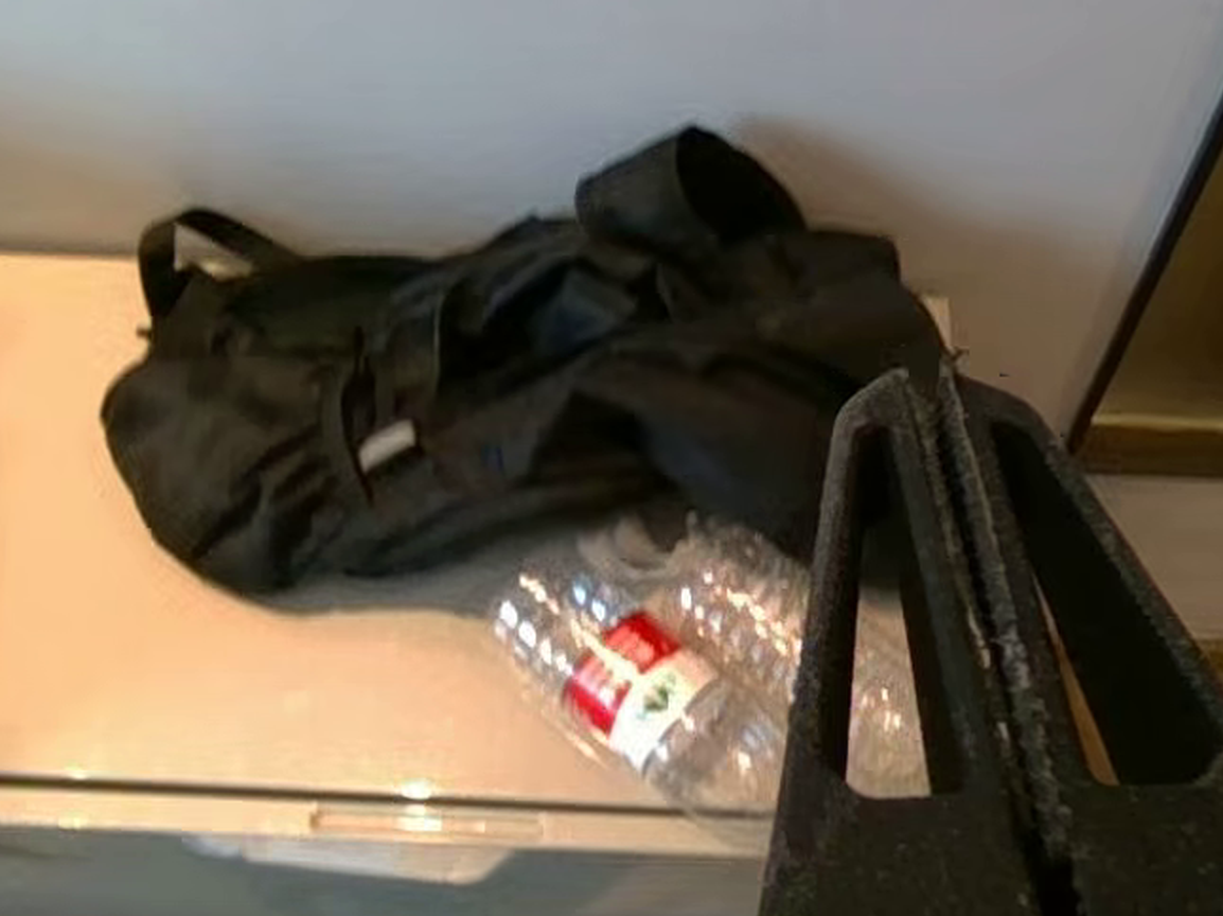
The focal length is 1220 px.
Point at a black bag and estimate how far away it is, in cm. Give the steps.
Location: (373, 407)
Edges: (114, 385), (933, 328)
Size in the image = √((933 − 114)² + (385 − 328)²) = 821 px
Physical size ≈ 44.6 cm
Depth = focal length × physical size / size in the image = 1220 × 44.6 / 821 = 66.3 cm
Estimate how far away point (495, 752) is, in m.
0.66
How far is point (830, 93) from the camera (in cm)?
66.3
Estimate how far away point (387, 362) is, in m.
0.67
